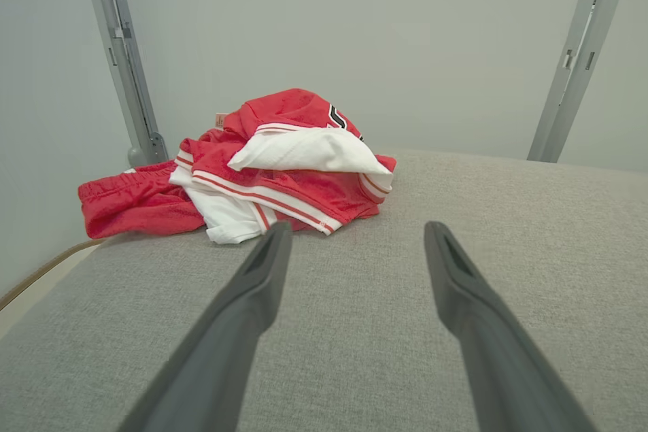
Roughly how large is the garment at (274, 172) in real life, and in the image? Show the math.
Physical size ≈ 16.8 cm
Endpoints: (195, 205), (362, 137)
Apparent size = sqrt((362 - 195)^2 + (205 - 137)^2) = 180 px
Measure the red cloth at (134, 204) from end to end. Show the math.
Physical size ≈ 9.4 cm
Endpoints: (84, 216), (185, 194)
Apparent size = sqrt((185 - 84)^2 + (216 - 194)^2) = 103 px
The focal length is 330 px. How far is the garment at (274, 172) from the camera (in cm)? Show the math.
Distance = focal length * physical size / apparent size = 330 * 16.8 / 180 = 30.8 cm
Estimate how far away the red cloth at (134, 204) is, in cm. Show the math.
Distance = focal length * physical size / apparent size = 330 * 9.4 / 103 = 30.1 cm
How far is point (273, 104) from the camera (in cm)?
38.3
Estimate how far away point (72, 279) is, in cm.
28.3
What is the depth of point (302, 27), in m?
0.71
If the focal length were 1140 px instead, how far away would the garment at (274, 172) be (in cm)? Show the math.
Distance = focal length * physical size / apparent size = 1140 * 16.8 / 180 = 106.4 cm
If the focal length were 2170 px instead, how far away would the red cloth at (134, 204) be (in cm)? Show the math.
Distance = focal length * physical size / apparent size = 2170 * 9.4 / 103 = 198.0 cm
